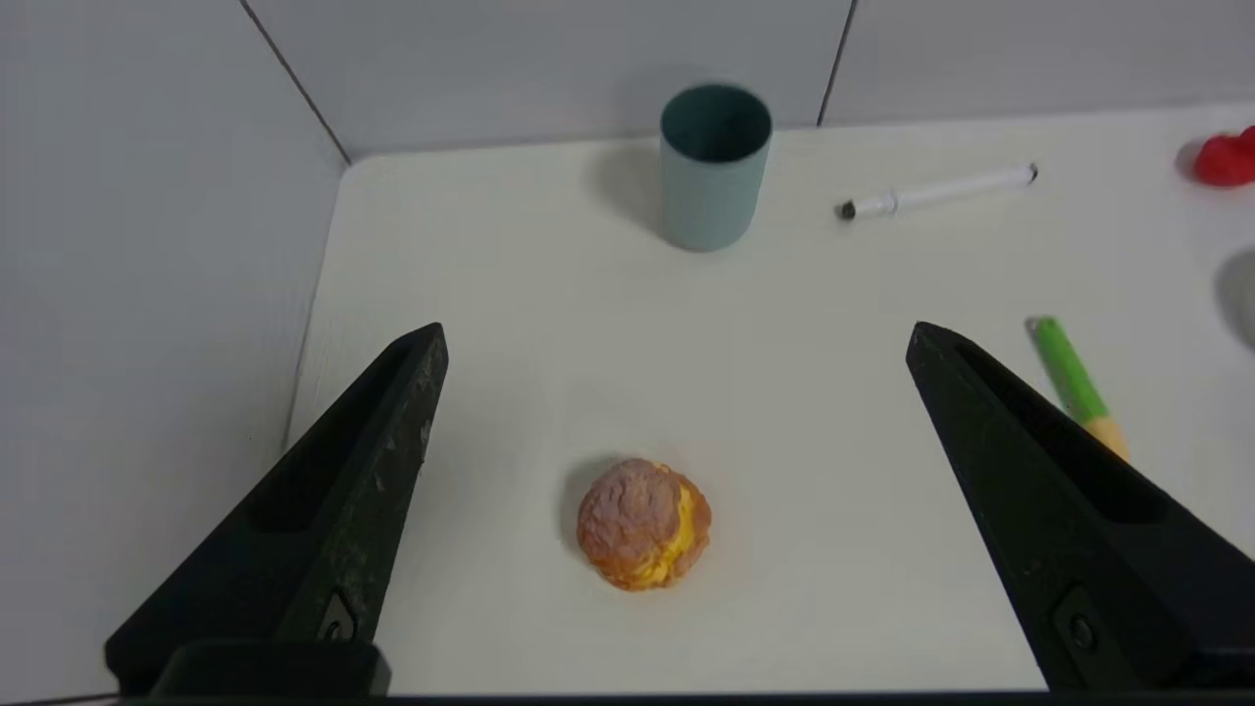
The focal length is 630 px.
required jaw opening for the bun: 7.2 cm
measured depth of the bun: 34.5 cm
